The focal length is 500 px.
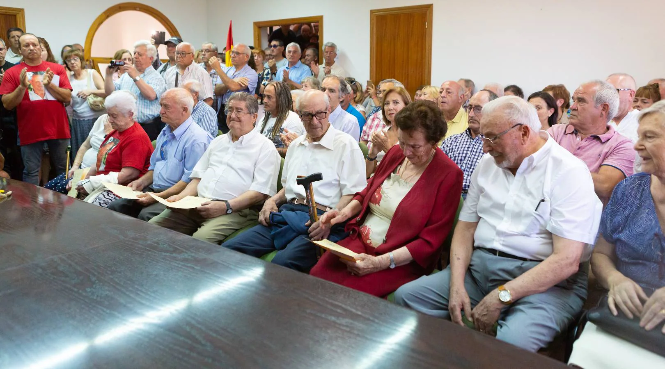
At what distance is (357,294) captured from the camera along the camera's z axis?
4.32ft

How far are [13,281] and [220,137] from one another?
1.82 m

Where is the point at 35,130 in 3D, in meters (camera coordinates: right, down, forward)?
(-2.96, -0.53, 4.97)

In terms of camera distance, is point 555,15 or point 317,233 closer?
point 317,233

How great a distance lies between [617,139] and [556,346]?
1.29 m

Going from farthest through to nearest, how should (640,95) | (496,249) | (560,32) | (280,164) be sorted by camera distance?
(560,32), (640,95), (280,164), (496,249)

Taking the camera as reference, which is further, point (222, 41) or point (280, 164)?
point (222, 41)

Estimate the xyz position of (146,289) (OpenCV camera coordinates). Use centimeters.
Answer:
(-50, 28, 135)

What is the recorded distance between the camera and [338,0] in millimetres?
7816

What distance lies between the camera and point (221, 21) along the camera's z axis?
377 inches

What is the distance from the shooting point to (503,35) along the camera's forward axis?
6.28 m

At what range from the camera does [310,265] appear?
7.93 feet

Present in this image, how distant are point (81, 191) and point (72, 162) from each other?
6.31ft

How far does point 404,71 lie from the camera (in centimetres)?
736

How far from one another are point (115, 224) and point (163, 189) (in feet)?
4.51

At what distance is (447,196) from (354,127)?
77.5 inches

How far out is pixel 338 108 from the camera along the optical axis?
4074mm

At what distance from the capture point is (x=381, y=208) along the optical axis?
89.7 inches

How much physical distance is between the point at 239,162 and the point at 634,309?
2.12 meters

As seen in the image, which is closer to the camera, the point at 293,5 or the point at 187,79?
the point at 187,79

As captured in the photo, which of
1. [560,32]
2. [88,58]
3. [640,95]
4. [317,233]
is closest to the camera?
[317,233]

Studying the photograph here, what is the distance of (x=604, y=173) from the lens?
2.39 meters

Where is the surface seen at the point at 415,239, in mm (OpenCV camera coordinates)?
(352, 235, 2123)
